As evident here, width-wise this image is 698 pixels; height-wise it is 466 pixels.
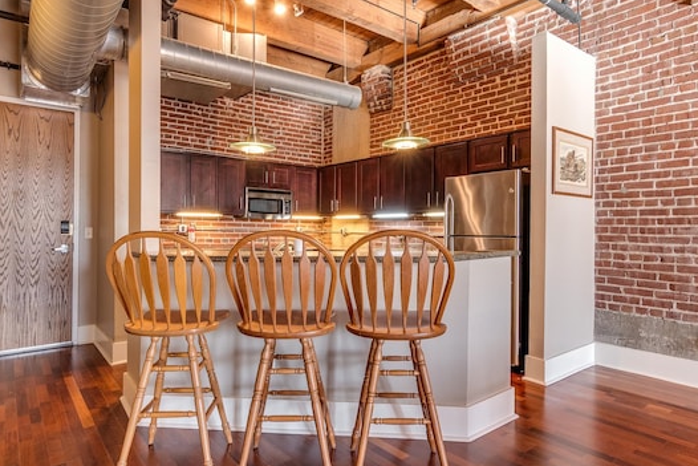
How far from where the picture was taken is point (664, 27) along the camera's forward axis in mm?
3461

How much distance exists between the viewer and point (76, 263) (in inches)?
168

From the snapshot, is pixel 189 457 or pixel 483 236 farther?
pixel 483 236

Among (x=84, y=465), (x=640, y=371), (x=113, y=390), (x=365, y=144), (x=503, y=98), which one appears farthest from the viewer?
(x=365, y=144)

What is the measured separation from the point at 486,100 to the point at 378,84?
1.54 metres

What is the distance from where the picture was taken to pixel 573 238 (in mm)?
3663

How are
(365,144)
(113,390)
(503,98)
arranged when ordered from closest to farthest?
(113,390) < (503,98) < (365,144)

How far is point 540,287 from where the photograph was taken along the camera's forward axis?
11.2 feet

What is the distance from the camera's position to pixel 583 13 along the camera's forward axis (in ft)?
12.8

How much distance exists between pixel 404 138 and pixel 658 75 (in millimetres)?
2086

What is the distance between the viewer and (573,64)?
143 inches

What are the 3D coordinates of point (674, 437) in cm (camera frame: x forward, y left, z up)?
(253, -179, -112)

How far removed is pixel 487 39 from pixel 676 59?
1.64 meters

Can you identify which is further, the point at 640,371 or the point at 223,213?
the point at 223,213

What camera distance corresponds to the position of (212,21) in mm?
4574

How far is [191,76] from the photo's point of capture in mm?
3952

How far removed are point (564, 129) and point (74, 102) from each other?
4.38 meters

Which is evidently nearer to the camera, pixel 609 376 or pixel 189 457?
pixel 189 457

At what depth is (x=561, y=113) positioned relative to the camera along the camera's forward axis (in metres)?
3.52

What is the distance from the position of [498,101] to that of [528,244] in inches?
67.5

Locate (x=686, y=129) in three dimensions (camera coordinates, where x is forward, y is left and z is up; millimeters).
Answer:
(3391, -2536, 781)

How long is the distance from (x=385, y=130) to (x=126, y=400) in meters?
4.22

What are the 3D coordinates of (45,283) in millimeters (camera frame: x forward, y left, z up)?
(4116, 2850, -471)
